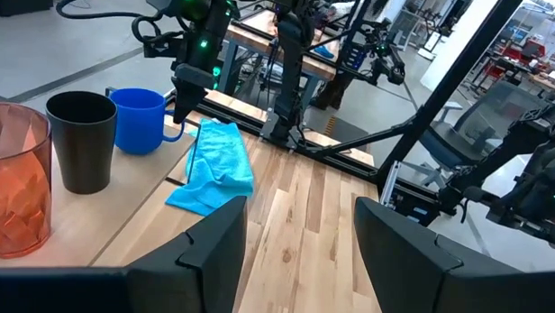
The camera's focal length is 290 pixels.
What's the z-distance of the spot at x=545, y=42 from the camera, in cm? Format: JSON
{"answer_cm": 477.3}

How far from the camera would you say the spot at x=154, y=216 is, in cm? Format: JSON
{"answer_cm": 60.0}

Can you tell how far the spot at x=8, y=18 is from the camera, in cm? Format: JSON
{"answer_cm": 290.1}

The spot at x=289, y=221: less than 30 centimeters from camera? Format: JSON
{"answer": false}

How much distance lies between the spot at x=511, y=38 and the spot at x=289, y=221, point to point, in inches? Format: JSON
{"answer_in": 247.0}

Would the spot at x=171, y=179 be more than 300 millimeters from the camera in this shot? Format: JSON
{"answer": true}

